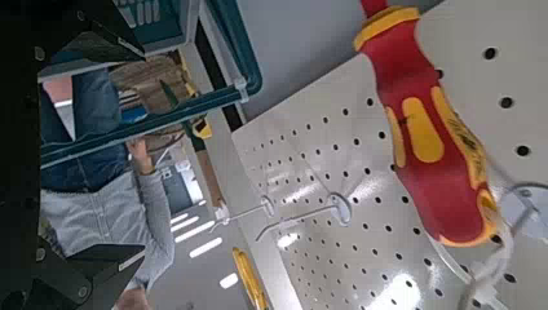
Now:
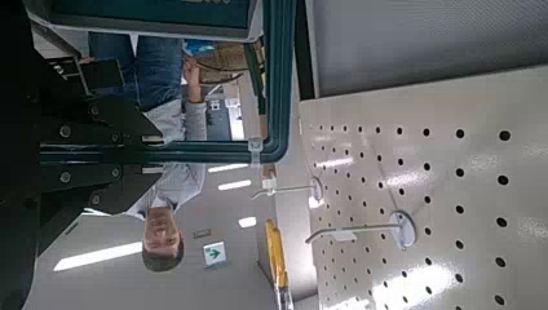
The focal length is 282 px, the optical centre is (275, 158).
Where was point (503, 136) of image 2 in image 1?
[369, 102]
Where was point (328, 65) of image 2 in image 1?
hidden
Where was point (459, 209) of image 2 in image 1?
[367, 171]
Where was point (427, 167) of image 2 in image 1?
[335, 147]
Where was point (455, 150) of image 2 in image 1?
[347, 125]
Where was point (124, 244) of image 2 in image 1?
out of view
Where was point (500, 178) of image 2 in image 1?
[380, 134]
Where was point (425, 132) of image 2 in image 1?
[325, 120]
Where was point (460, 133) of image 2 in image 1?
[346, 111]
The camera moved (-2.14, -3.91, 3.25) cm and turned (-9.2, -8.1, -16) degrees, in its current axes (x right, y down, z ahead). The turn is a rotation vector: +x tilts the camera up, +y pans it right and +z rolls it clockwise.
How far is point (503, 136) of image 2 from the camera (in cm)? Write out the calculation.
In image 1: (369, 102)
Lens distortion: small
Without the rotation = (369, 102) rotated by (9.2, 8.1, 16) degrees = (440, 86)
Shift in x = 440 - 503 = -63 px
Pixels from centre = 440 - 275 = 165 px
Depth = (focal length * move right - pixels from centre * move ahead) / shift = (282 * (-2.14) - 165 * 3.25) / (-63) = (-603.48 - 536.25) / (-63) = -1139.73 / (-63) = 18.1 cm
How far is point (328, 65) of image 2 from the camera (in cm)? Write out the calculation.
In image 1: hidden, so can't triangulate
Depth by eye: about 40.2 cm
